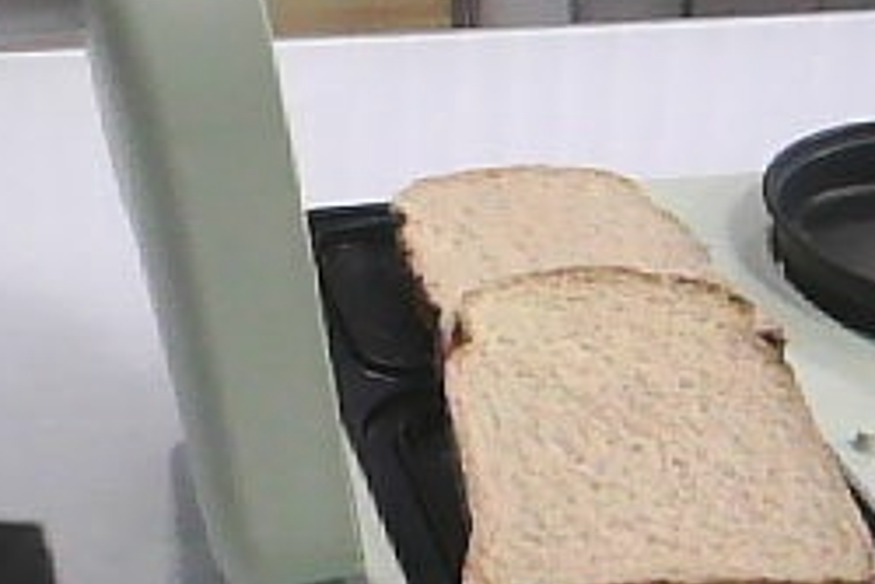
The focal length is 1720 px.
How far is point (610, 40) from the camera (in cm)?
97.0
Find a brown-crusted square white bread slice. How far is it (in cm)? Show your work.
Location: (652, 477)
Endpoints: (459, 457), (823, 440)
Span in pixels = √((823 - 459)² + (457 - 440)²) = 364 px
True span ≈ 10.3 cm
Distance = focal length · true span / span in pixels = 1720 · 10.3 / 364 = 48.7 cm
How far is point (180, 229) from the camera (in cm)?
34.0
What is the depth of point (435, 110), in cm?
86.6
